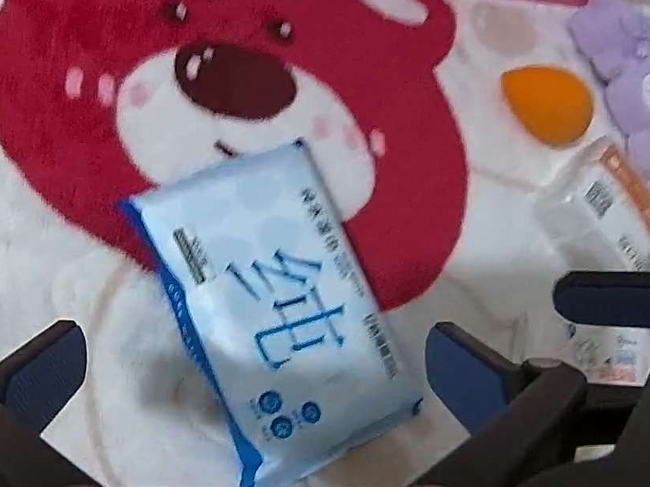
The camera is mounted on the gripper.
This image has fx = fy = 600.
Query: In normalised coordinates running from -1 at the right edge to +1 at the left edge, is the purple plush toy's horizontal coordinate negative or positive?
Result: Negative.
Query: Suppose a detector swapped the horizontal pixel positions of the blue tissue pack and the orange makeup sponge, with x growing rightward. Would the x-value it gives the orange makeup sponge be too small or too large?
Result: Too small.
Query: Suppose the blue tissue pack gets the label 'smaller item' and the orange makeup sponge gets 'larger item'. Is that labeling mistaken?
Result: Yes.
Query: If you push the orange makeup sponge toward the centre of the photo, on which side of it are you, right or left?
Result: Right.
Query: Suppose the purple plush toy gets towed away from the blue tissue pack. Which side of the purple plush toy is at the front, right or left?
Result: Right.
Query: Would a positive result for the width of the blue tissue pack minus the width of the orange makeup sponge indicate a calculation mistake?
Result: No.
